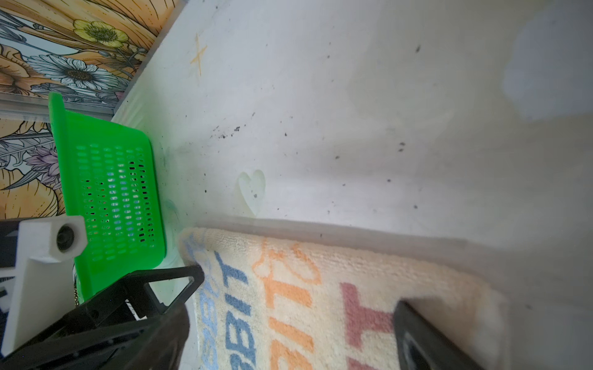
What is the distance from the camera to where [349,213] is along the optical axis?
109 millimetres

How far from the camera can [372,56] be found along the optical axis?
9.3 centimetres

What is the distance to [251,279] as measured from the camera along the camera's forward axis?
16.2 centimetres

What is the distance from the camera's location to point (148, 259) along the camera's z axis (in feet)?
0.981

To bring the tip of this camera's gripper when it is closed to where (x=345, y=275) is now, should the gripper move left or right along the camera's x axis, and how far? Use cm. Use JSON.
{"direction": "right", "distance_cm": 2.9}

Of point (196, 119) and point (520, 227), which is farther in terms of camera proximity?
point (196, 119)

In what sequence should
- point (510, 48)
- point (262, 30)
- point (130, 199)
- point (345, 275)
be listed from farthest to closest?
1. point (130, 199)
2. point (262, 30)
3. point (345, 275)
4. point (510, 48)

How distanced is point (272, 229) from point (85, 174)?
0.804 ft

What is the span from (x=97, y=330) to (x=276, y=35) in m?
0.203

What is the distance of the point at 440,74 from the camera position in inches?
3.07

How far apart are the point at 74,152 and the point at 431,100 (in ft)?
1.088

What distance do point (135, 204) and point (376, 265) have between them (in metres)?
0.315

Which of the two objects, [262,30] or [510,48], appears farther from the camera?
[262,30]

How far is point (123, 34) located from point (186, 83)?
18.8 cm

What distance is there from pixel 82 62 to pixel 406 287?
55.1 cm

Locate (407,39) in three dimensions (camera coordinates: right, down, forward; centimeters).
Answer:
(4.7, -5.9, 8.4)

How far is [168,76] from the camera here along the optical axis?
248mm

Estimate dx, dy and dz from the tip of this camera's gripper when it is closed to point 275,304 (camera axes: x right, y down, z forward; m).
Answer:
(-0.010, 0.022, 0.053)

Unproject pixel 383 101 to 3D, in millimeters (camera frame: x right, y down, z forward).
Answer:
(41, -39, 92)

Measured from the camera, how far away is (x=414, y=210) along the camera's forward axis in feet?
0.290

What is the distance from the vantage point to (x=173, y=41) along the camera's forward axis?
0.750 feet

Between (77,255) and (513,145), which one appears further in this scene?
(77,255)

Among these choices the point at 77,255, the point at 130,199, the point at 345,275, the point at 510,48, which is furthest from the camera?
the point at 130,199

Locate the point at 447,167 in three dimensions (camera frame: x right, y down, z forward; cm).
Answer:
(6.0, -1.0, 8.0)

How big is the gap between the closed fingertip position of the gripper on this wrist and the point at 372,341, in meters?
0.045

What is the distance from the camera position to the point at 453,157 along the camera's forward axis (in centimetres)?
7.8

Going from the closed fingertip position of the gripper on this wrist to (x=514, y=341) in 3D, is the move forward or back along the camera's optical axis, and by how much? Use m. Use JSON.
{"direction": "back", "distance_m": 0.022}
